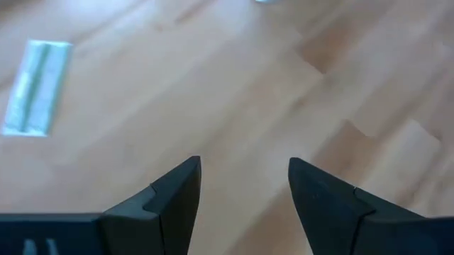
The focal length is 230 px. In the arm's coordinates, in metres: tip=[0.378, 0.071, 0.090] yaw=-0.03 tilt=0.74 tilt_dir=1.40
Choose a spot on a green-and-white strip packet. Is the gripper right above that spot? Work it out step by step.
Green-and-white strip packet: at (35, 91)
Spot straight below the gripper: (228, 191)
Gap right in the picture ≈ -0.166 m
Gap up in the picture ≈ 0.080 m
Picture right, in the arm's axes = (cos(yaw), sin(yaw)) = (cos(-0.03), sin(-0.03)) = (1.000, -0.030)
Picture up, in the arm's axes = (-sin(yaw), cos(yaw)) = (0.030, 1.000)
Move = gap right × picture right + gap up × picture up = -0.166 × (1.000, -0.030) + 0.080 × (0.030, 1.000) = (-0.164, 0.085) m
New position = tip + move = (0.378, 0.071) + (-0.164, 0.085) = (0.214, 0.156) m
Length of the move = √((-0.164)² + 0.085²) = 0.185 m
Lined up (within 0.02 m)? 0.185 ≥ 0.02, so no
